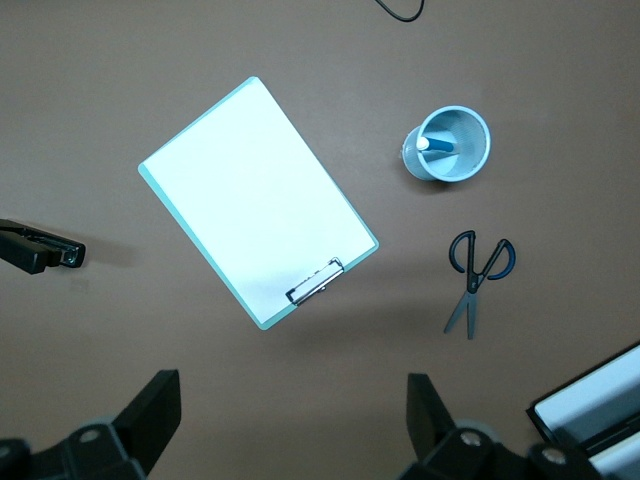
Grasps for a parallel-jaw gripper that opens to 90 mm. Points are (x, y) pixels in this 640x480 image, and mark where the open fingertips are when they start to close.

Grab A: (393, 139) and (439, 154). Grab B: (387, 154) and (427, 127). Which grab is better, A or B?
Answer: A

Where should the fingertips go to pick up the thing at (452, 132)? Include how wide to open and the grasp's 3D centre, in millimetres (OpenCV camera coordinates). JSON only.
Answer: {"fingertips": [[401, 171], [440, 143]], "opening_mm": 59, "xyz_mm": [122, -104, 478]}

